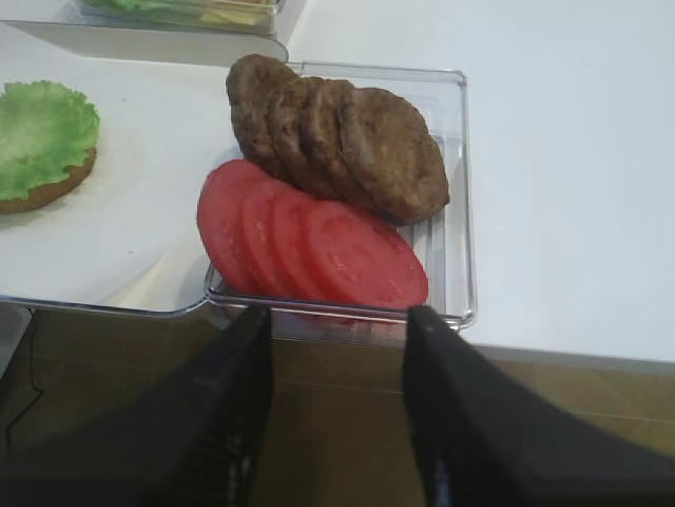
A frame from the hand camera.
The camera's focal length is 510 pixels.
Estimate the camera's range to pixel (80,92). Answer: 0.410m.
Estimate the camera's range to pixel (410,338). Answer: 0.109m.
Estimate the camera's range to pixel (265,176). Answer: 0.295m.
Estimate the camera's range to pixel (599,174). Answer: 0.362m.
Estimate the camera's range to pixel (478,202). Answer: 0.347m.
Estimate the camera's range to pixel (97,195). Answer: 0.347m.
